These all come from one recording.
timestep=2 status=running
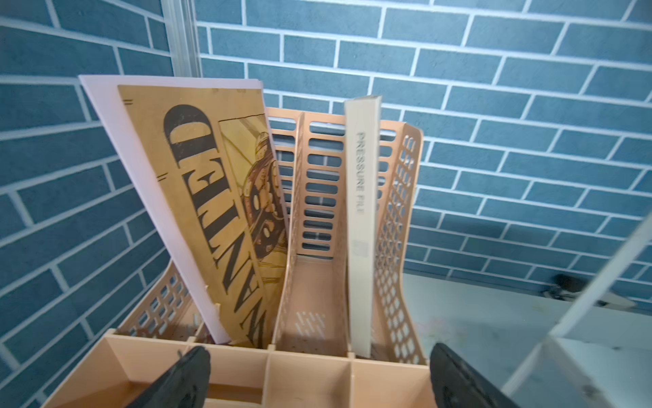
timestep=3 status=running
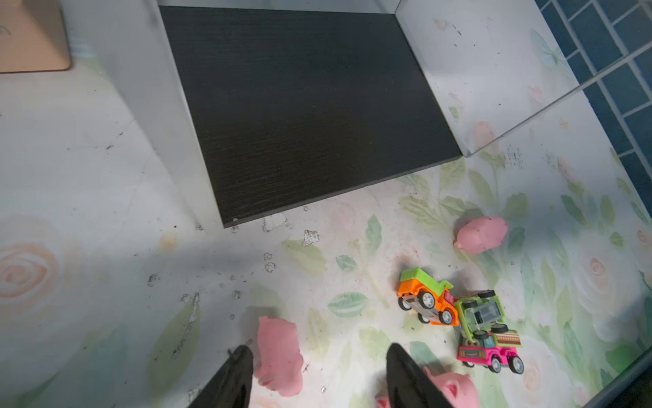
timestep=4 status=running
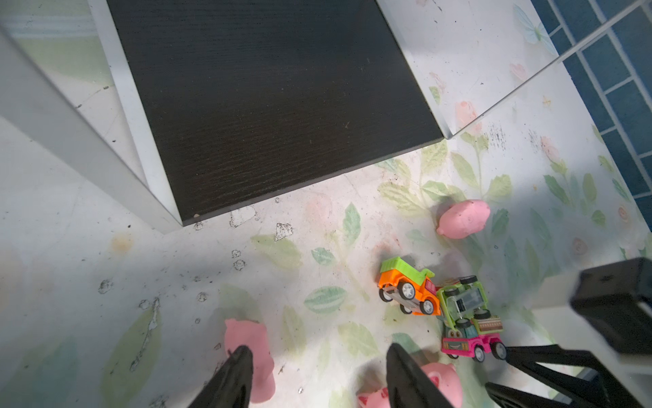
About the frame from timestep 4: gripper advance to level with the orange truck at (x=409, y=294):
70 mm
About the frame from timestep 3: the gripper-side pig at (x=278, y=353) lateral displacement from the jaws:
left 25 mm
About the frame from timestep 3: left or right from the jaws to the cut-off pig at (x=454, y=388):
right
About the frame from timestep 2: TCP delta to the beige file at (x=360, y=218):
right 31 mm; up 11 mm; forward 90 mm
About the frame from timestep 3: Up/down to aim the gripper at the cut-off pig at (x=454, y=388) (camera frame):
down
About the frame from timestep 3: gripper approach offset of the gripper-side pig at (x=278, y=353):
31 mm
